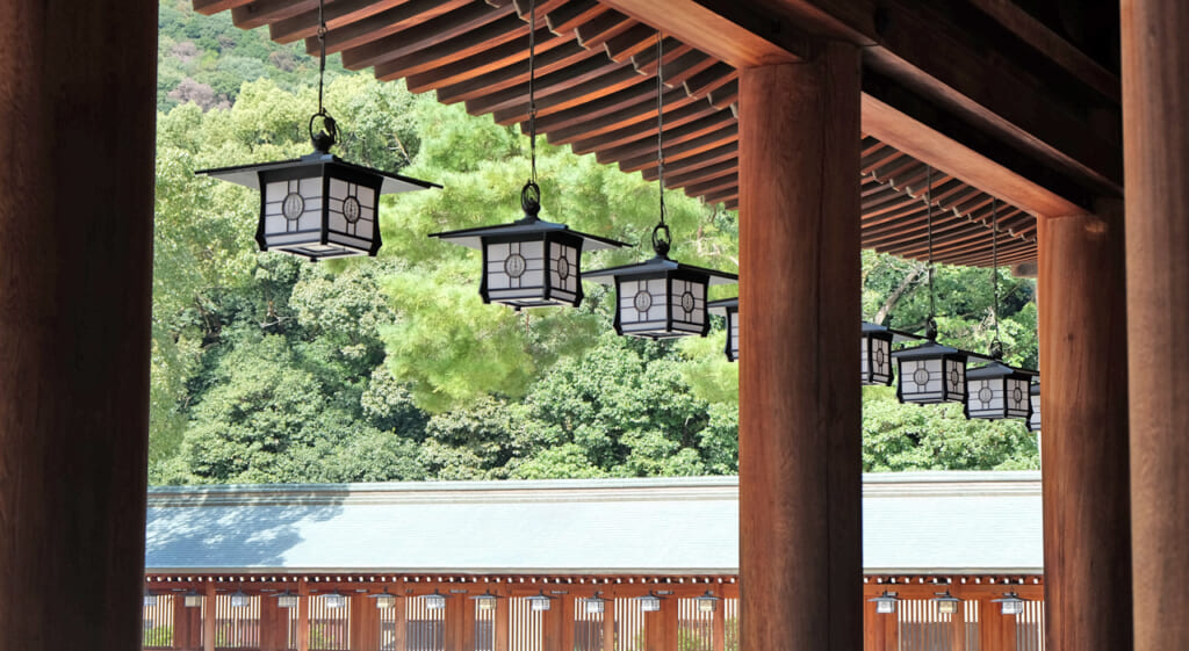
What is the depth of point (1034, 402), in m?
9.70
